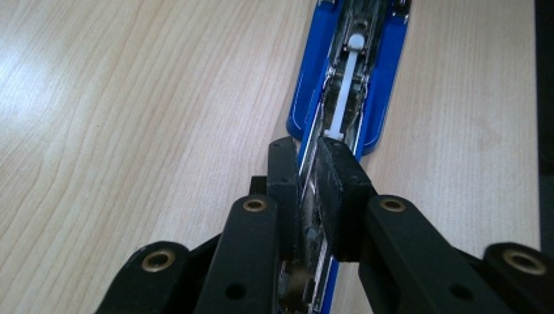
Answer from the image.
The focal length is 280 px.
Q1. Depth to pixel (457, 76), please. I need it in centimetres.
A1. 16.6 centimetres

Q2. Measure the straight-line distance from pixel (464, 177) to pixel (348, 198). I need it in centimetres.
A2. 10.4 centimetres

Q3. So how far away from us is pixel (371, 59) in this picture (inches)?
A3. 5.4 inches

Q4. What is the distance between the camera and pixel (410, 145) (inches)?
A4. 6.0 inches

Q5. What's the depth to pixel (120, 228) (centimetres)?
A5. 14.2 centimetres

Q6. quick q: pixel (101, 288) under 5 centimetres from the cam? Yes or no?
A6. no

